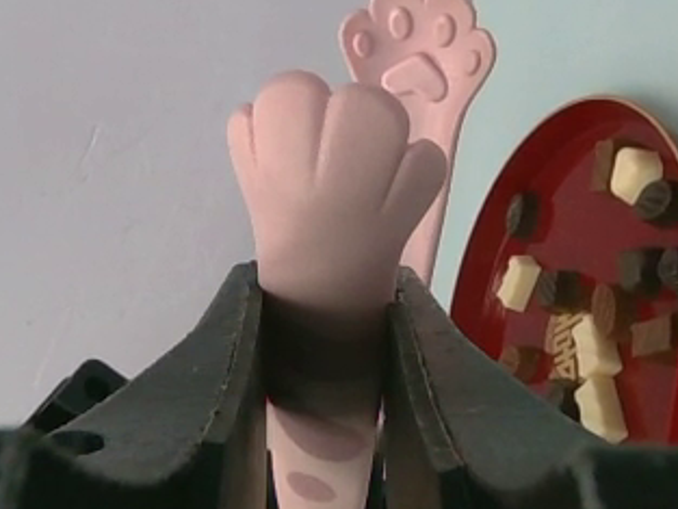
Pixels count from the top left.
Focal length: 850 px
depth of point (289, 343): 13.0 cm
depth of point (403, 375): 10.0 cm
depth of point (332, 137): 11.2 cm
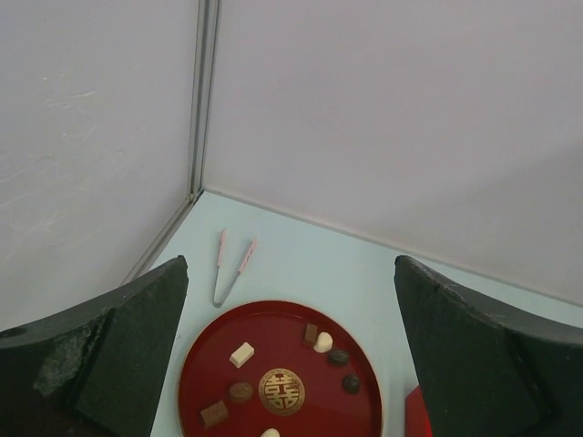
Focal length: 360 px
depth of point (146, 133): 57.4 cm
depth of point (124, 352): 9.4 cm
depth of point (352, 51): 63.8 cm
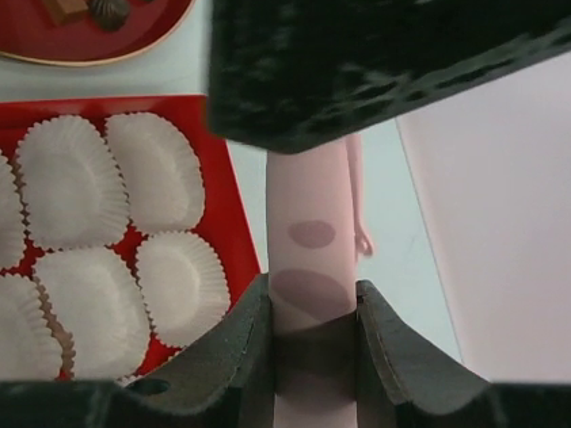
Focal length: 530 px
depth of point (545, 347): 64.9 cm
depth of point (330, 389): 12.2 cm
depth of point (563, 328): 62.9 cm
